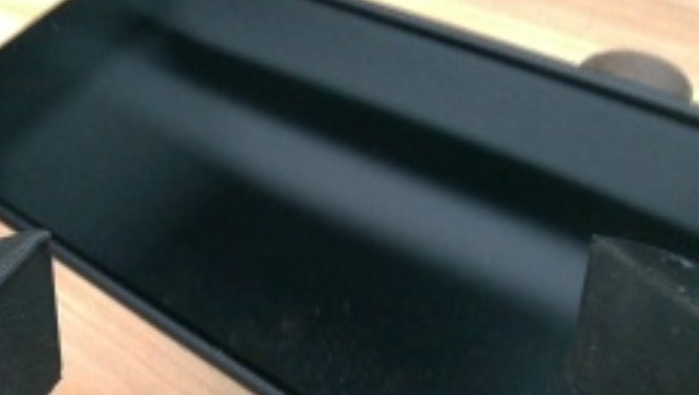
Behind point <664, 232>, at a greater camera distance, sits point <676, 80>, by 61 millimetres.
